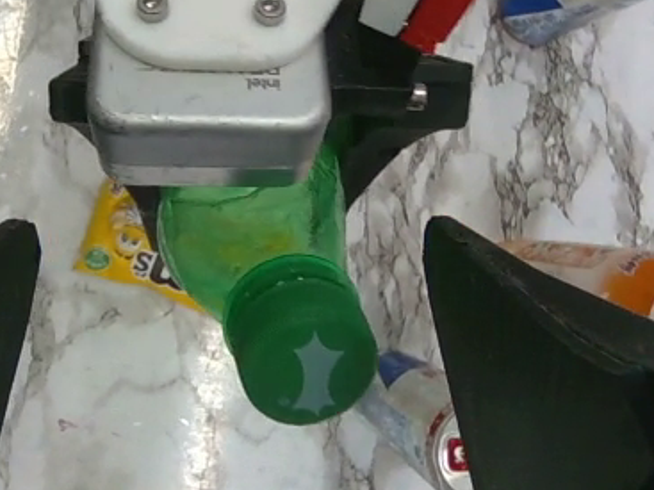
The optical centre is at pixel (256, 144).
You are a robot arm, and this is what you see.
Along the camera's axes (x forward, y left, z up), how many cm is the green bottle from the gripper's fingertips in x, in y, and in z? Make each value positive if it lies on that axis's positive side of the fingertips. Answer: (2.1, -0.6, -0.7)
